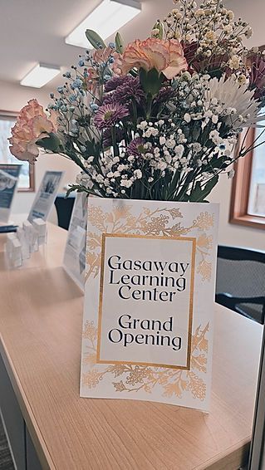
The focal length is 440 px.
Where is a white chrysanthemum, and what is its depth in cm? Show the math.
Position in the image: (234, 100)
Edges: (211, 79), (255, 122)
Span in pixels = √((255 − 211)² + (122 − 79)²) = 62 px
True span ≈ 5.9 cm
Distance from the camera = focal length × true span ÷ span in pixels = 440 × 5.9 ÷ 62 = 41.9 cm
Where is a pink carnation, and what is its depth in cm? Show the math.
Position in the image: (154, 56)
Edges: (117, 57), (184, 57)
Span in pixels = 184 − 117 = 67 px
True span ≈ 6.0 cm
Distance from the camera = focal length × true span ÷ span in pixels = 440 × 6.0 ÷ 67 = 39.4 cm
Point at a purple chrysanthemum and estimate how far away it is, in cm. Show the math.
Position in the image: (126, 92)
Edges: (104, 101), (140, 86)
Span in pixels = √((140 − 104)² + (101 − 86)²) = 39 px
True span ≈ 3.9 cm
Distance from the camera = focal length × true span ÷ span in pixels = 440 × 3.9 ÷ 39 = 44.0 cm
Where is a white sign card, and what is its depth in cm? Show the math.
Position in the image: (149, 301)
Edges: (147, 399), (152, 202)
Span in pixels = √((152 − 147)² + (399 − 202)²) = 197 px
True span ≈ 20.1 cm
Distance from the camera = focal length × true span ÷ span in pixels = 440 × 20.1 ÷ 197 = 44.9 cm
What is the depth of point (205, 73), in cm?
43.9
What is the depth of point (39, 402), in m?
0.442
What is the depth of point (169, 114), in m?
0.447
